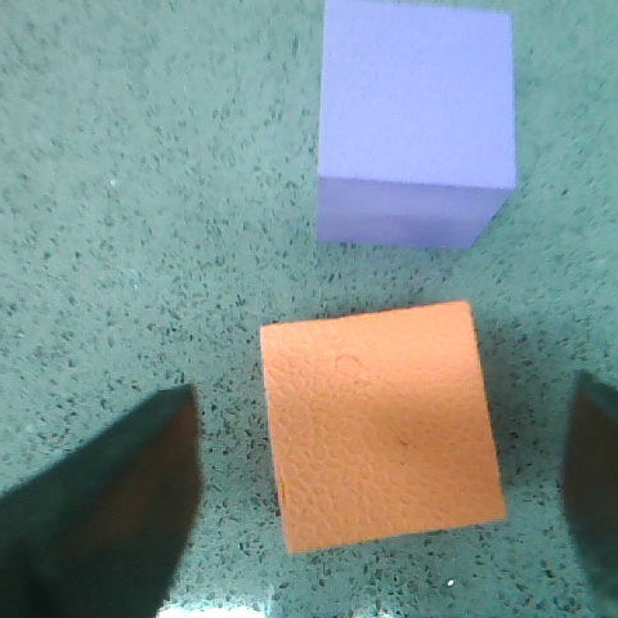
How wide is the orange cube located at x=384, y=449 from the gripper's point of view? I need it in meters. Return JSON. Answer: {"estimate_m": 0.058}
